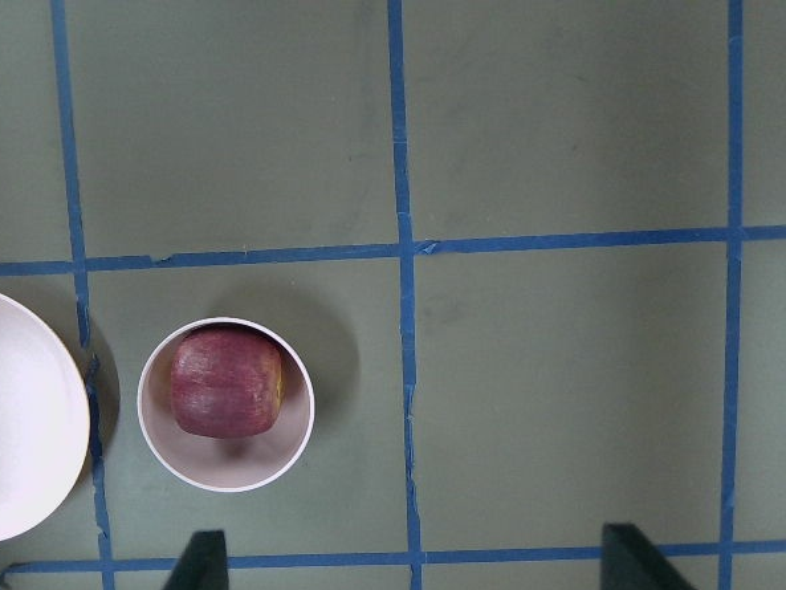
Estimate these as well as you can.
(1) remaining TCP advance to the bowl @ [203, 472]? (in inches) Round it.
Solution: 10 inches
(2) Would the hand remain short of the apple @ [228, 383] following a 20 inches forward move along its axis? Yes or no?
Solution: no
(3) How far to the left or right of where the gripper is pointing is the bowl @ [203, 472]? (in inches) Round it.
Solution: left: 5 inches
